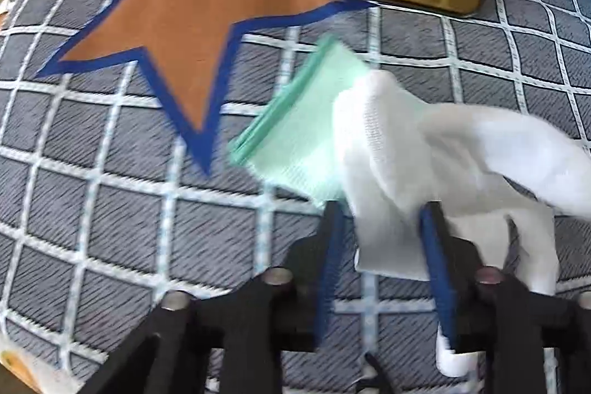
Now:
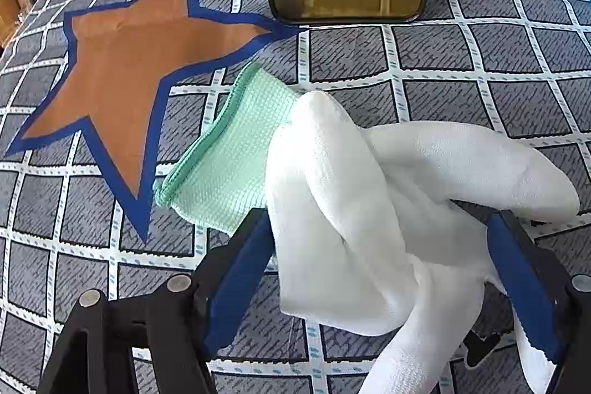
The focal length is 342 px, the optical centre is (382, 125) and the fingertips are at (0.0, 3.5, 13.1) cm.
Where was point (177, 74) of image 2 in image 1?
[248, 23]
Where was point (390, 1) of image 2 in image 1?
out of view
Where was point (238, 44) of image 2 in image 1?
[311, 5]
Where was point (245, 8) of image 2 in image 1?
out of view
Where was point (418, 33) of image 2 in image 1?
[472, 30]
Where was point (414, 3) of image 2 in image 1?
[472, 4]
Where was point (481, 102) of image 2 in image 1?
[516, 99]
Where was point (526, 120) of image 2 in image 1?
[548, 121]
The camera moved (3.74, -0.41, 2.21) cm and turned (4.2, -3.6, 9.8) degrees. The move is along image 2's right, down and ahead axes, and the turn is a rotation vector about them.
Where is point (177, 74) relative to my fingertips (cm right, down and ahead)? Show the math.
Same point in image 1: (248, 23)
Lens distortion: too large to triangulate
Depth: about 14.9 cm
Right of the camera: about -10.4 cm
Down from the camera: about -2.6 cm
Offset = (right, down, depth) - fingertips = (-10.4, -2.6, 14.9) - (0.0, 3.5, 13.1) = (-10.4, -6.1, 1.8) cm
Would the fingertips close on that exact spot? no
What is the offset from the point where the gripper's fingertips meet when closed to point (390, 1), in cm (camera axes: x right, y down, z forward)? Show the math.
Same point in image 1: out of view, so can't triangulate
Depth: about 16.7 cm
Right of the camera: about 0.4 cm
Down from the camera: about -6.4 cm
Offset = (right, down, depth) - fingertips = (0.4, -6.4, 16.7) - (0.0, 3.5, 13.1) = (0.4, -9.9, 3.6) cm
Would the fingertips close on that exact spot? no
